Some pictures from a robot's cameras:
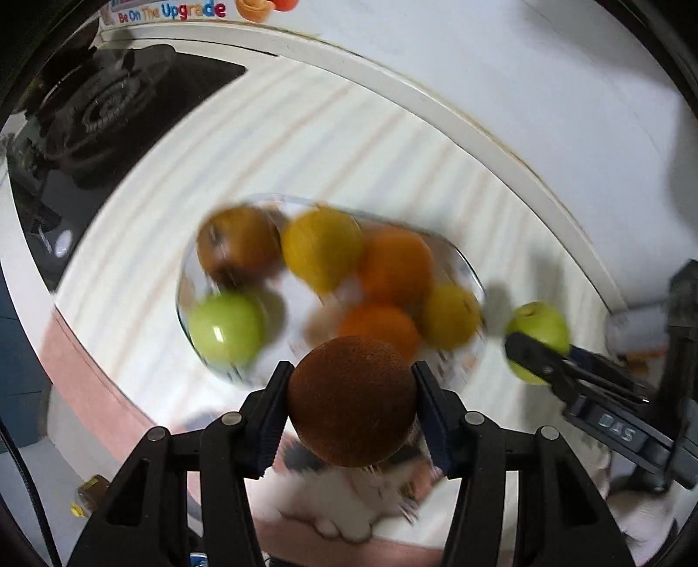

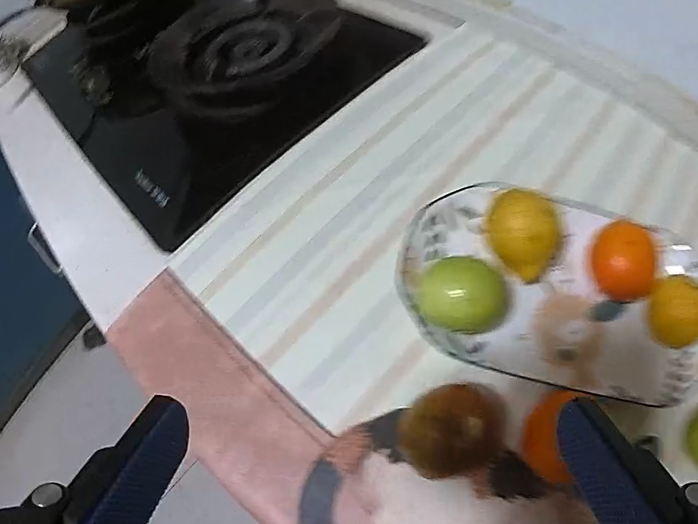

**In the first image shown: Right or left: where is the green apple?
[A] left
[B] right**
[A] left

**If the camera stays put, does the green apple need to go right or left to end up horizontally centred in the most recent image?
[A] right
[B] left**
[B] left

